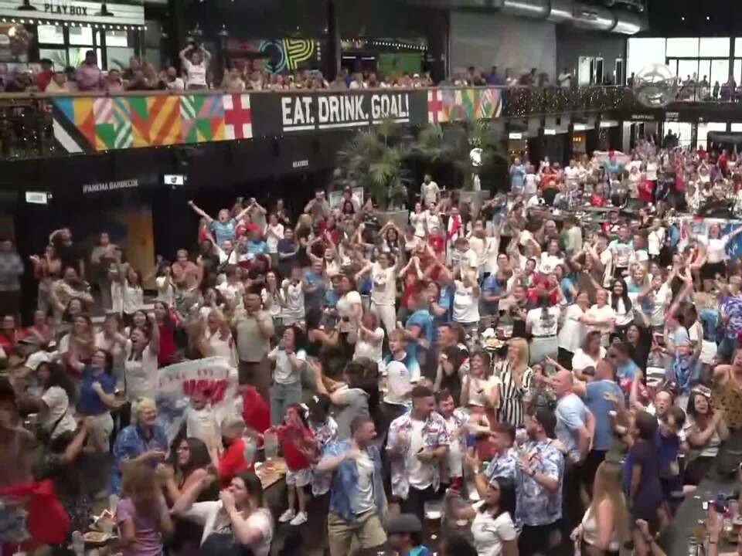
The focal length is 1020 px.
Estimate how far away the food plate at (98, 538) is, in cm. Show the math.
Endpoints: (82, 536), (111, 537)
Actual span: about 20.6 cm
Apparent span = sqrt((111 - 82)^2 + (537 - 536)^2) = 29 px
Distance = focal length * actual span / apparent span = 1020 * 20.6 / 29 = 724.6 cm
